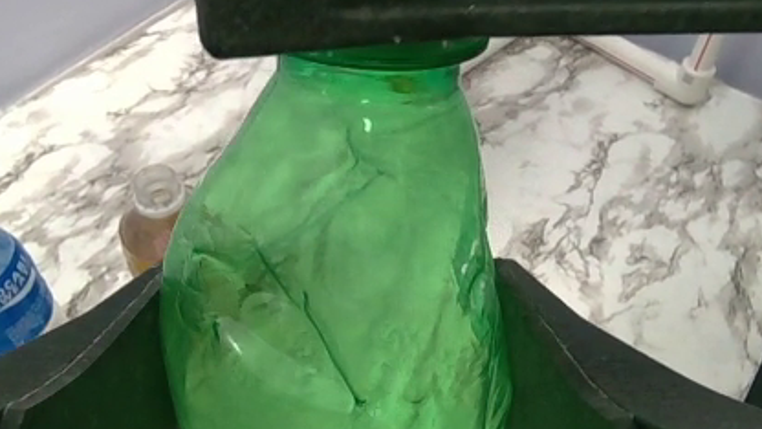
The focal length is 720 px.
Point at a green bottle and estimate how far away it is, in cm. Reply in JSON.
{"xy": [337, 358], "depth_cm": 10.6}
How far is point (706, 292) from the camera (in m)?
0.61
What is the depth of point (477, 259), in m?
0.12
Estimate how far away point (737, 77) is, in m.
0.85
